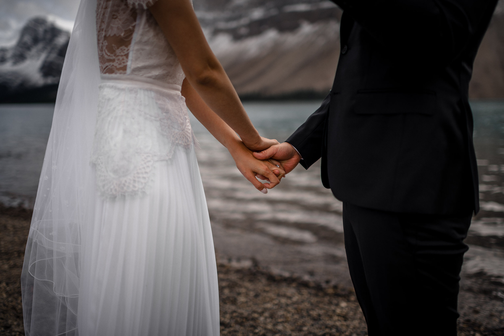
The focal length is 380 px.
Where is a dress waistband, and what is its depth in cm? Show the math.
Location: (140, 82)
Edge pixels: (100, 75), (181, 88)
Size in the image = √((181 - 100)² + (88 - 75)²) = 82 px
Real size ≈ 23.3 cm
Distance = focal length × real size / size in the image = 380 × 23.3 / 82 = 108.0 cm
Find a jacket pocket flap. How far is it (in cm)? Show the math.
Location: (395, 103)
Edge pixels: (356, 104), (436, 103)
Size in the image = √((436 - 356)² + (104 - 103)²) = 80 px
Real size ≈ 20.6 cm
Distance = focal length × real size / size in the image = 380 × 20.6 / 80 = 97.9 cm
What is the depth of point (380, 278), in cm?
100.4
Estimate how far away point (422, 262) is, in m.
0.958
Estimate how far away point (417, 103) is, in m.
0.943
